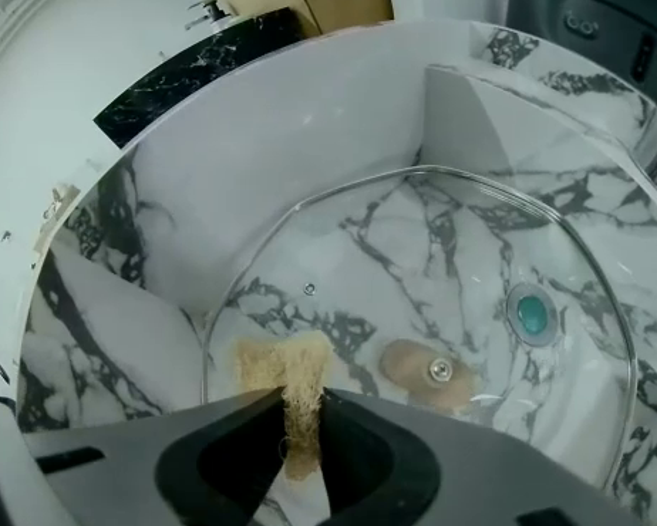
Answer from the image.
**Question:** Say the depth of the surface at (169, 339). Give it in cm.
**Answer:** 14.2 centimeters.

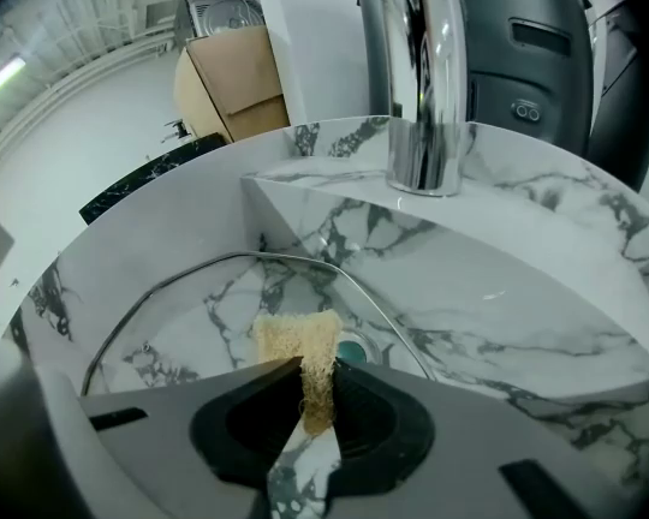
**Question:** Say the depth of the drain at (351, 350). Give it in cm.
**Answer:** 16.0 centimeters.

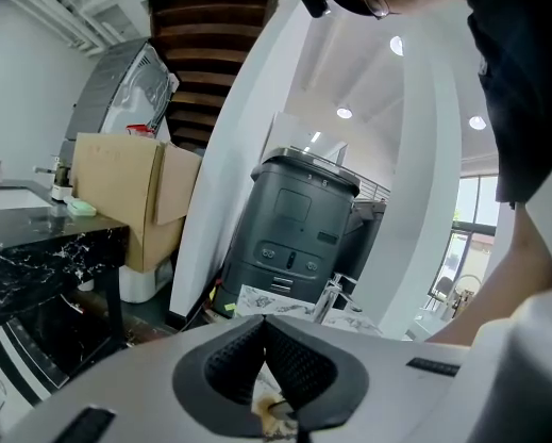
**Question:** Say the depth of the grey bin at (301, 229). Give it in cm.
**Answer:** 75.2 centimeters.

